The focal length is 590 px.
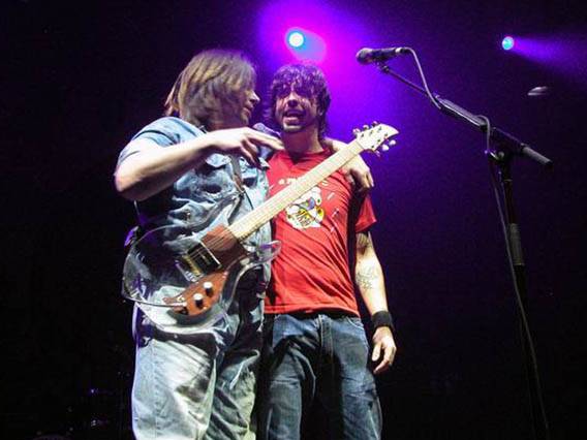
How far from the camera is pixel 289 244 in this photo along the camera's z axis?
2.30 metres

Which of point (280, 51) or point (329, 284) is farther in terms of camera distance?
point (280, 51)

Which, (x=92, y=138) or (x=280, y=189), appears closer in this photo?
(x=280, y=189)

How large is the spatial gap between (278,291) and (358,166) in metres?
0.66

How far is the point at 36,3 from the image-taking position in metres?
4.30

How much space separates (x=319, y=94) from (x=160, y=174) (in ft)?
4.00

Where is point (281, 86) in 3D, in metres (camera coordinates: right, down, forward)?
(-0.05, -0.60, 2.69)

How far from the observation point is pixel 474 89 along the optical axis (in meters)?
4.85

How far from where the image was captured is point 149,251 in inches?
69.5

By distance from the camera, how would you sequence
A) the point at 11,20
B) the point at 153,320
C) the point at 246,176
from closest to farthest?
1. the point at 153,320
2. the point at 246,176
3. the point at 11,20

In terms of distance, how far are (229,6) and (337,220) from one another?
2.49 m

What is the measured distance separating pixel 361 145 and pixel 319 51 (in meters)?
2.24

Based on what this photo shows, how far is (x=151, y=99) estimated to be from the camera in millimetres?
4836

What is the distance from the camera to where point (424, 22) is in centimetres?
433

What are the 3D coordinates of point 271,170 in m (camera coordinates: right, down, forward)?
(-0.09, -0.21, 2.50)

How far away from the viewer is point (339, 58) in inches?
177

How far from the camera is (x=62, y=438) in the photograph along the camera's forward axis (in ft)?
12.8

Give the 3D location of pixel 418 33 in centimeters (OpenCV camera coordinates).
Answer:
(94, -140, 442)

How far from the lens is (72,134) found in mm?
4915

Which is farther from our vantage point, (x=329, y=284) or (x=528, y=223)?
(x=528, y=223)

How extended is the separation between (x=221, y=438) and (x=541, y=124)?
13.6 ft

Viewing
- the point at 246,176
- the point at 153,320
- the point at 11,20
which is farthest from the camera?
the point at 11,20

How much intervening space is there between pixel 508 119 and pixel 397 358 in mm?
2238
